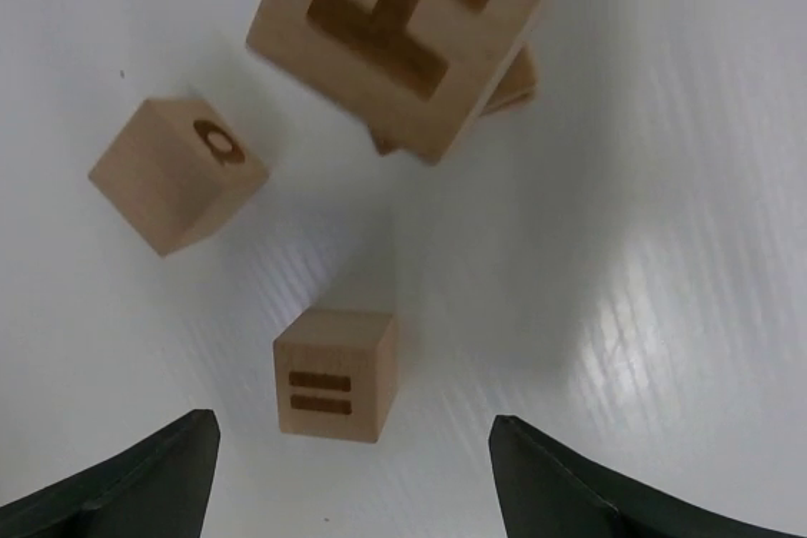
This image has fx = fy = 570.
<question>Slicing the image top to bottom at a point between the wood block at 175,172 and the top block at 414,65, would the wood block at 175,172 be in the left or right half?
[a] left [b] right</question>
<answer>a</answer>
<question>Suppose the picture is mirrored top-to-bottom. Is the wood block at 175,172 then to the left or right of the top block at 414,65?
[a] left [b] right</question>
<answer>a</answer>
<question>When painting this scene from back to front, would the wood block at 175,172 be painted before the top block at 414,65?
[a] no [b] yes</question>
<answer>b</answer>
